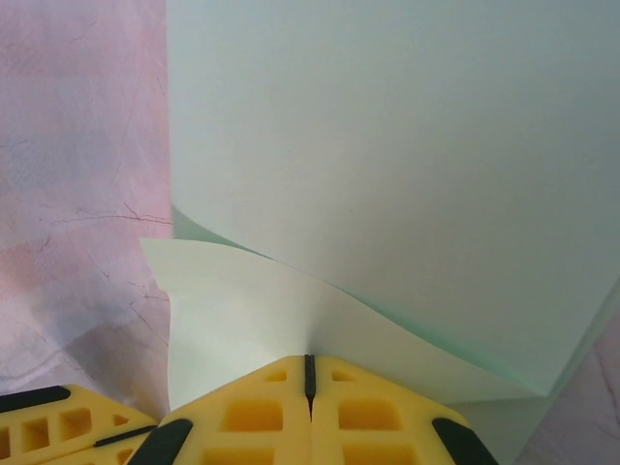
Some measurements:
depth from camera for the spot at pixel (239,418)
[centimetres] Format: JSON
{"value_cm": 7.1}

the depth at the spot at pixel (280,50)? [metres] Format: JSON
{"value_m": 0.073}

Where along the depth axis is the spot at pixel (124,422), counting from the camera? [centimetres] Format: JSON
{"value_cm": 14.7}

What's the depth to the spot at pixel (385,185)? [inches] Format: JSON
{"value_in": 2.7}

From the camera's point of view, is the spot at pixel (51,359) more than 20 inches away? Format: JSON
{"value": false}

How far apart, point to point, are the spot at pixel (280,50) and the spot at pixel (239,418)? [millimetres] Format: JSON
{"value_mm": 70}

